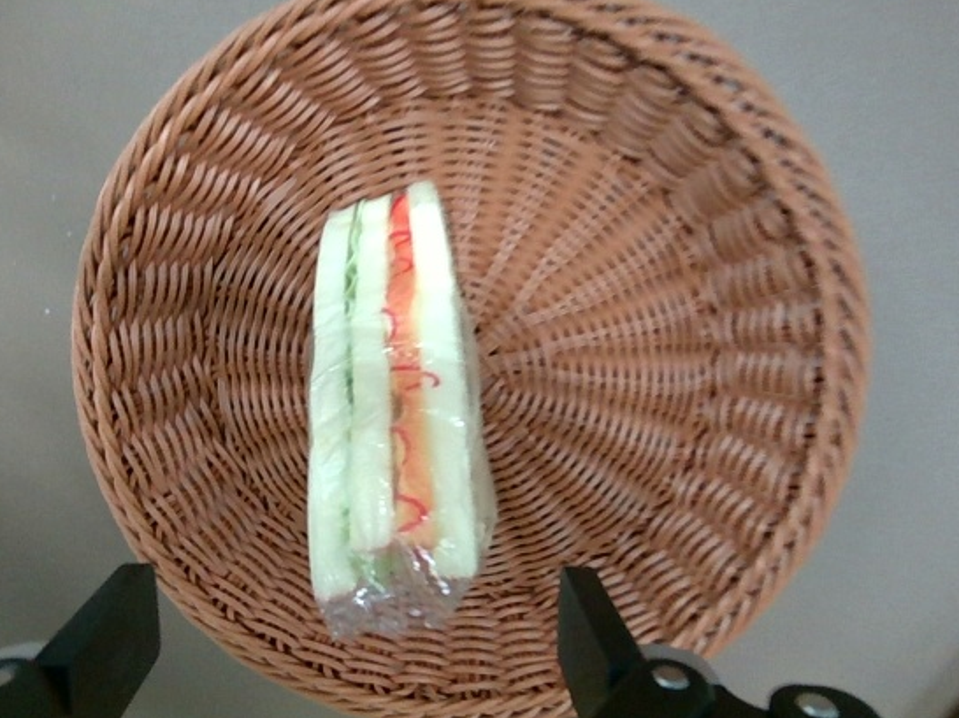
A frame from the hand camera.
does the sandwich near [392, 402] fall within 9 cm of gripper tips Yes.
to reach the basket near [673, 280] do the jaws go right? Yes.
Compute the depth of the basket near [673, 280] in camera coordinates. [centimeters] 27.8 cm.
From the camera's perspective on the wrist, up or down to point at the basket near [673, 280]? Up.
